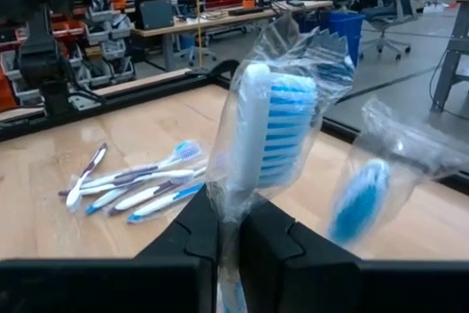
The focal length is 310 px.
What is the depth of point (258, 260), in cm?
7.0
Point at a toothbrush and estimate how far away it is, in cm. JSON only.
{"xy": [145, 212], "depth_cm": 37.3}
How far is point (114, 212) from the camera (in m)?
0.38
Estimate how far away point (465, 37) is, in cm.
214.1
